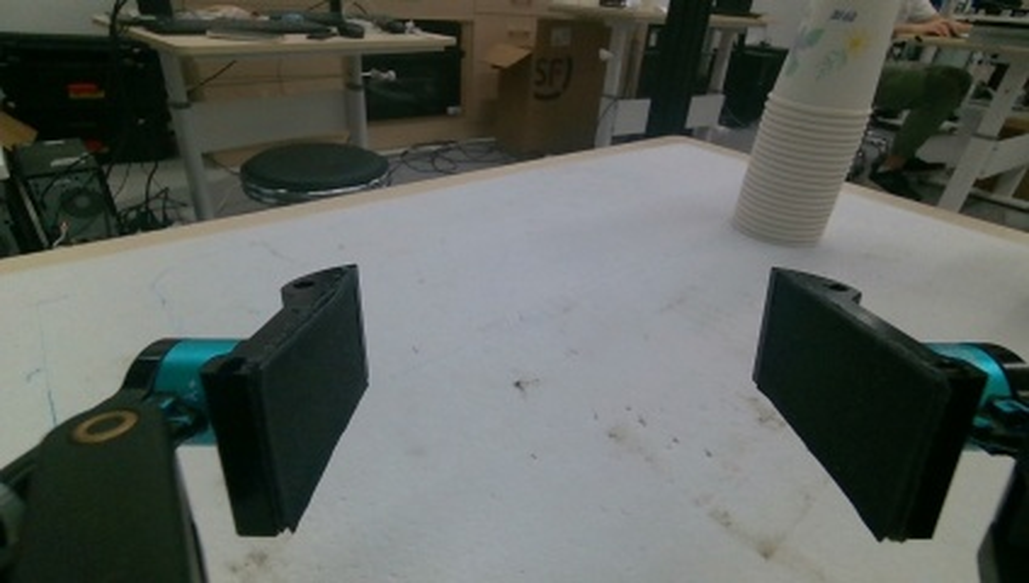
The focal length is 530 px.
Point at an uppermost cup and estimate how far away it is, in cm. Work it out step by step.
Location: (831, 71)
Opposite edges: (797, 35), (881, 61)
Size in pixels = √((881 − 797)² + (61 − 35)²) = 88 px
Real size ≈ 5.7 cm
Depth = focal length × real size ÷ size in pixels = 530 × 5.7 ÷ 88 = 34.3 cm
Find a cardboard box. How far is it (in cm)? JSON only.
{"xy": [552, 74], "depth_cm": 250.6}
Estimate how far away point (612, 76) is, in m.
2.25
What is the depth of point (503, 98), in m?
2.72
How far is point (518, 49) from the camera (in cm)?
256.9
